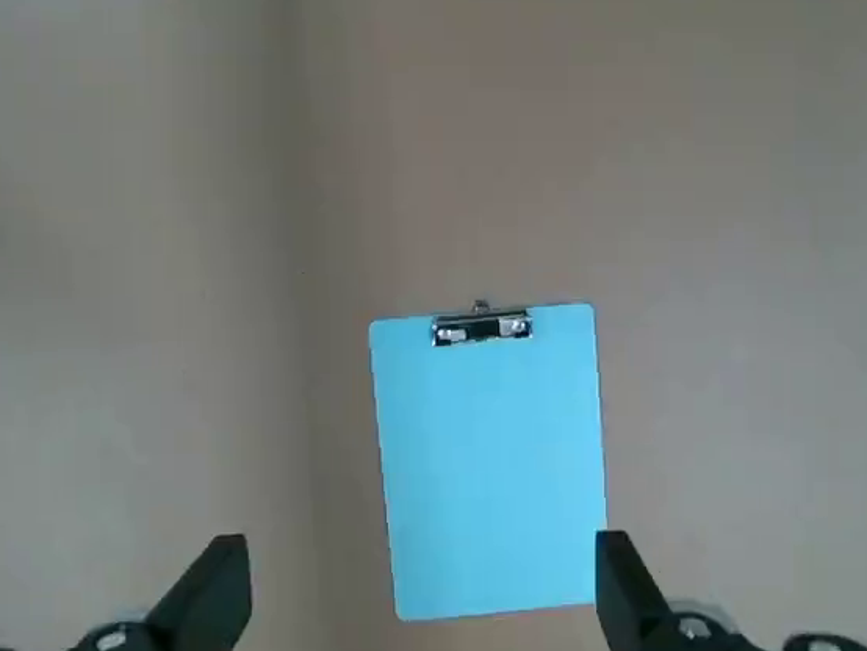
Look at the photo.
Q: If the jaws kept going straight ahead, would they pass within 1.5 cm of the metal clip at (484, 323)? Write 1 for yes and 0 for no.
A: 0
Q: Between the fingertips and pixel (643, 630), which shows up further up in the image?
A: The fingertips are further up in the image.
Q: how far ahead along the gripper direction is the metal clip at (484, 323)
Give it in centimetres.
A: Something like 44.2 cm.
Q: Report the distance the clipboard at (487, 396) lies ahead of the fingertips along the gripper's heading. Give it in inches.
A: Approx. 17.4 in.
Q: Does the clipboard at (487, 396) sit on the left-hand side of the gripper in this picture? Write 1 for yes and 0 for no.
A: 0
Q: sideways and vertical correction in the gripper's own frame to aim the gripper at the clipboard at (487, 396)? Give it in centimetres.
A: Move 3.4 cm to the right and 6.8 cm down.
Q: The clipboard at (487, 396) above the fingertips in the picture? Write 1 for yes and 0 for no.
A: 1.
